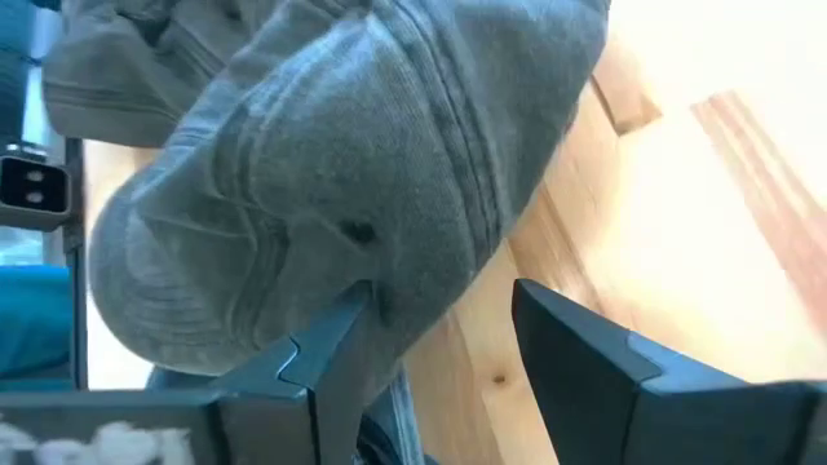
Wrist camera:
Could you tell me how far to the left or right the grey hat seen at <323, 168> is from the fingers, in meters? left 0.032
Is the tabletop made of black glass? No, it's light-coloured wood.
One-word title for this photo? Gripper
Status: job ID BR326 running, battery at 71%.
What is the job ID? The job ID is BR326.
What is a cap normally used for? It is worn on the head to shade the face from the sun.
